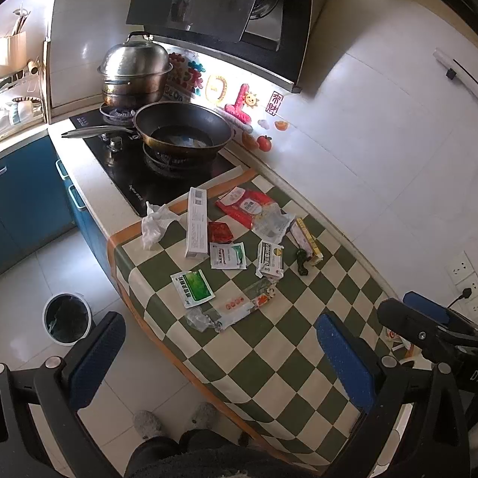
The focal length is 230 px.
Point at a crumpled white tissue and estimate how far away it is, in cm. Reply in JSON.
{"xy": [155, 224], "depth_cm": 51.5}
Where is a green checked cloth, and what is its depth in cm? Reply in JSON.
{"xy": [294, 350], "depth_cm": 47.1}
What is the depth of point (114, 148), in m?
0.658
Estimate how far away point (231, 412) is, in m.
0.476
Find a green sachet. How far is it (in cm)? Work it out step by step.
Position in the image: (193, 288)
Endpoints: (184, 271), (201, 303)
Apparent size = sqrt((201 - 184)**2 + (303 - 271)**2) = 36 px
Actual size ~ 8.3 cm
Depth = focal length * actual size / apparent size = 230 * 8.3 / 36 = 53.0 cm
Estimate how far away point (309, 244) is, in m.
0.597
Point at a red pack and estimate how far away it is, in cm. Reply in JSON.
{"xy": [244, 209], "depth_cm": 66.5}
